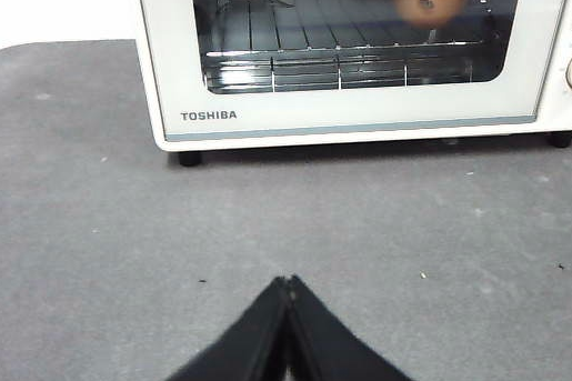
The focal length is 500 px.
Q1. How far must the arm move sideways so the gripper is aligned with the cream-white toaster oven at (520, 59)? Reply in plain English.
A1. Best guess: 16.8 centimeters to the right.

Q2. From the camera, how far is the cream-white toaster oven at (520, 59)? Reply in plain English.
A2. Its depth is about 36.6 centimeters.

Q3. Up or down, in the image from the gripper's camera, to point the fingers at the cream-white toaster oven at (520, 59)? Reply in plain English.
A3. Camera frame says up.

